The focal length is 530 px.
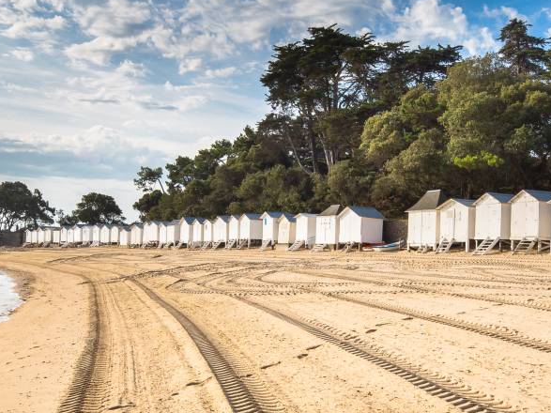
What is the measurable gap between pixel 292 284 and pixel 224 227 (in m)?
39.1

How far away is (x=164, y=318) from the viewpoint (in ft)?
40.4

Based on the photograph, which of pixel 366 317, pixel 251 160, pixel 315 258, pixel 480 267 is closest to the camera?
pixel 366 317

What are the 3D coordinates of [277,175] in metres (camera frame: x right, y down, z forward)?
(0.21, -3.19, 55.78)

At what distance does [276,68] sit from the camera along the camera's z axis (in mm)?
53514

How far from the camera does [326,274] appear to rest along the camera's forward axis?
21052 mm

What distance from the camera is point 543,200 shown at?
28.2 metres

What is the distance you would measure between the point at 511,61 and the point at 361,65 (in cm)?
1863

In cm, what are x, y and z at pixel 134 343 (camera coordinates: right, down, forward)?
(-261, 253, 996)

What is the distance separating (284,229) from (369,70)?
1842 centimetres

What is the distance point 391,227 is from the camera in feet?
132

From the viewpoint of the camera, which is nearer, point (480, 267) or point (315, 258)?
point (480, 267)

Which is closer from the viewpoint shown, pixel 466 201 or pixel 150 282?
pixel 150 282

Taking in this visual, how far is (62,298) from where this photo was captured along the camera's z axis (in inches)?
782

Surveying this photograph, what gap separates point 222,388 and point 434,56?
49967 millimetres

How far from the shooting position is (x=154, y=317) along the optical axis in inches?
499

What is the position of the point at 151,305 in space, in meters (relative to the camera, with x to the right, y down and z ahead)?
(-3.44, 2.76, 14.93)

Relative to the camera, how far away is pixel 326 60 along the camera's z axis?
51857 millimetres

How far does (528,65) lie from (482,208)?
33.1m

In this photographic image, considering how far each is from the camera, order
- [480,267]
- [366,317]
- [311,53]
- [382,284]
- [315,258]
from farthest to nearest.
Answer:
[311,53], [315,258], [480,267], [382,284], [366,317]

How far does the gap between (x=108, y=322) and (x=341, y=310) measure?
18.2ft

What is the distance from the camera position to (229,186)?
66.0 m

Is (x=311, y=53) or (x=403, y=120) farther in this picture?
(x=311, y=53)
